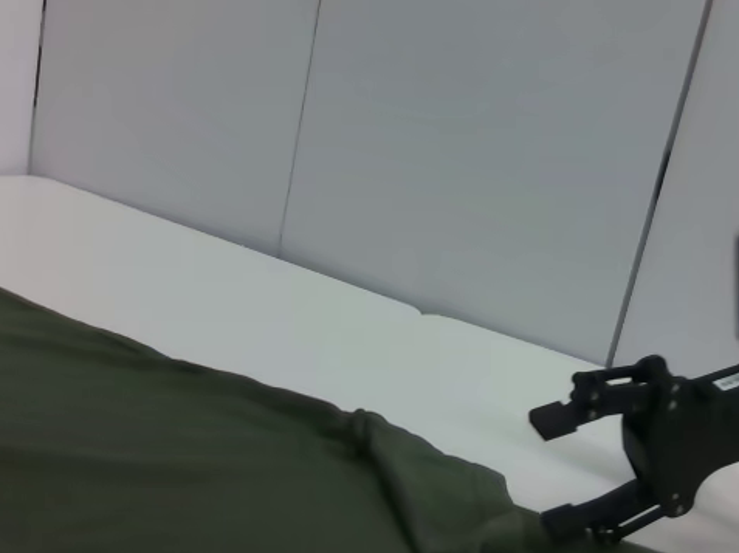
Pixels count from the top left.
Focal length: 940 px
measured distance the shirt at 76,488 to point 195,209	62.9 cm.
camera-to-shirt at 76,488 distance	49.0 cm.
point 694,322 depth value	84.6 cm.
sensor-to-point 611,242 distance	87.0 cm.
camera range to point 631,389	51.0 cm.
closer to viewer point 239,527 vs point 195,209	Point 239,527.
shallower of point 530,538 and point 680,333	Point 530,538.
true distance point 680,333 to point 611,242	10.1 cm.
